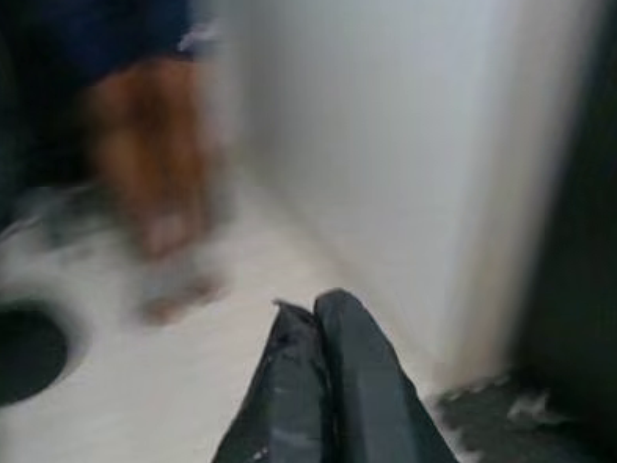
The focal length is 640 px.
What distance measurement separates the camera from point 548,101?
928mm

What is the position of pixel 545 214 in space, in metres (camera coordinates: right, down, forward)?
(0.361, -0.026, 1.022)

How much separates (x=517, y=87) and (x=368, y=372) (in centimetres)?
89.2

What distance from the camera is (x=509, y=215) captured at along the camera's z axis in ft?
3.312

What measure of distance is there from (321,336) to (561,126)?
948 millimetres

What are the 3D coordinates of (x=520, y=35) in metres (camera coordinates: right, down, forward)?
(0.273, -0.254, 0.871)

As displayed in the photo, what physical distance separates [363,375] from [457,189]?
0.966 metres

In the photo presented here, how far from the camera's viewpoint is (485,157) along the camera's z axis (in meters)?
0.942

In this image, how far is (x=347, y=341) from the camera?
0.085m

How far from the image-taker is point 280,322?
0.317ft

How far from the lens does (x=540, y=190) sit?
100.3 cm

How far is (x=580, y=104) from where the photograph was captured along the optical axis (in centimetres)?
92.7

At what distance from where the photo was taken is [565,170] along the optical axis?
96.8cm

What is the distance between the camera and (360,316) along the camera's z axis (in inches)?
3.67

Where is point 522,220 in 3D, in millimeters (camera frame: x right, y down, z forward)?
(326, -16, 1023)
